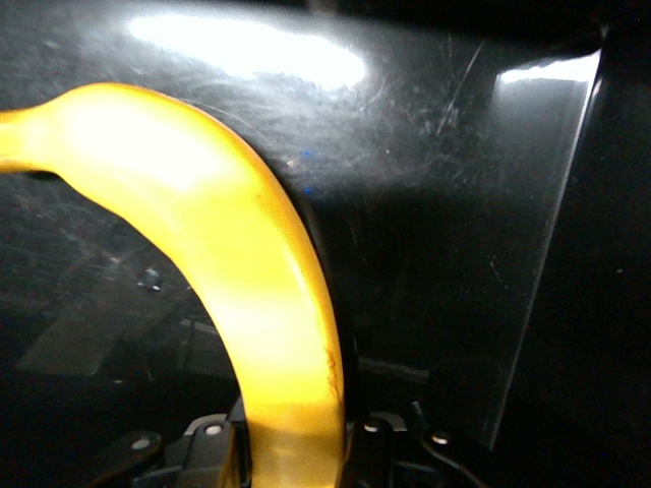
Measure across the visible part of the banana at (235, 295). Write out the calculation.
Physical size ≈ 12.3 cm
Edges: (70, 91), (344, 431)
Size in pixels = sqrt((344 - 70)^2 + (431 - 91)^2) = 437 px
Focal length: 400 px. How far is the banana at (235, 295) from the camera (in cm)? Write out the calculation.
Depth = focal length * physical size / size in pixels = 400 * 12.3 / 437 = 11.3 cm
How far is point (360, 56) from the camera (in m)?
0.128
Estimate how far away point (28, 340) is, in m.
0.154
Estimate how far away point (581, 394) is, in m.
0.134
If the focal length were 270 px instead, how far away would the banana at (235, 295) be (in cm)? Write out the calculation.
Depth = focal length * physical size / size in pixels = 270 * 12.3 / 437 = 7.6 cm
